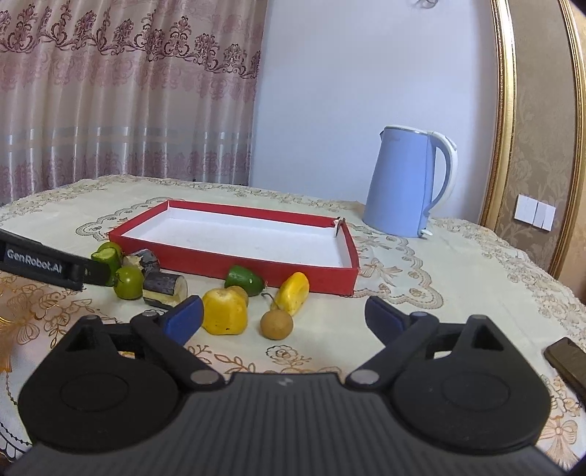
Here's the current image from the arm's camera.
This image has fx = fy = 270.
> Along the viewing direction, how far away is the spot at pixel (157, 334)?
74 mm.
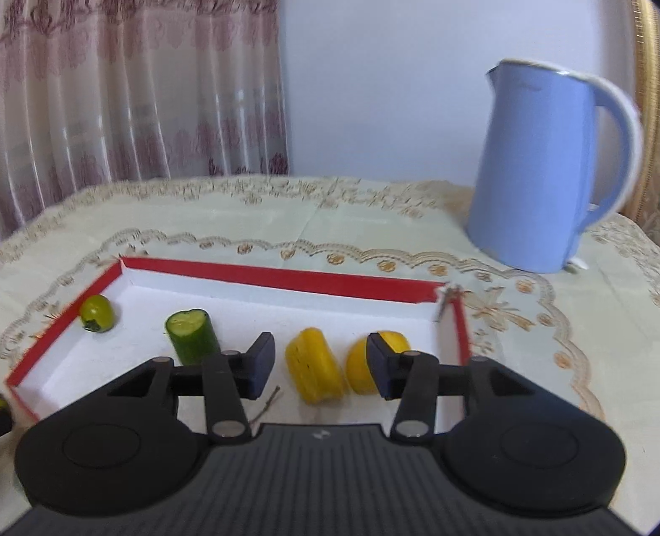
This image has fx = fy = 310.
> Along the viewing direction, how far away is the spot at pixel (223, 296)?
264 mm.
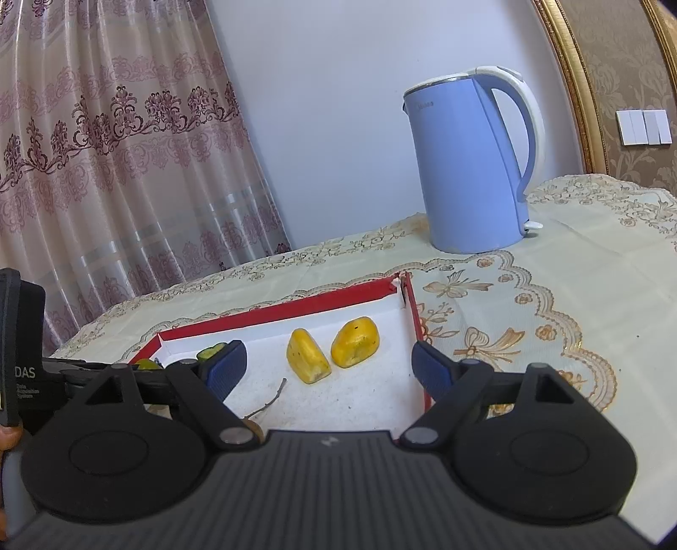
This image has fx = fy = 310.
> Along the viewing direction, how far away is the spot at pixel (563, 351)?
172 mm.
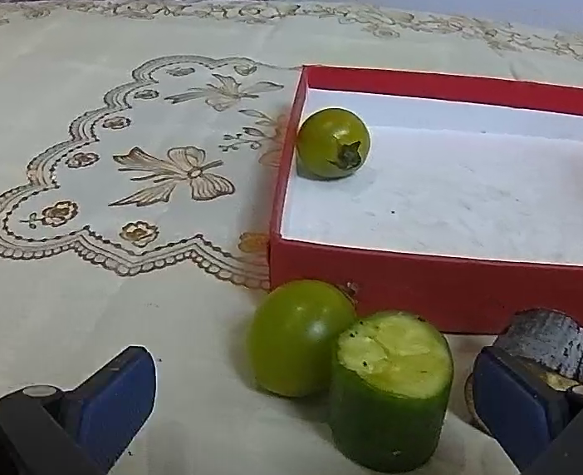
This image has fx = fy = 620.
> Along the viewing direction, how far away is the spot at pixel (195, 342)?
205 mm.
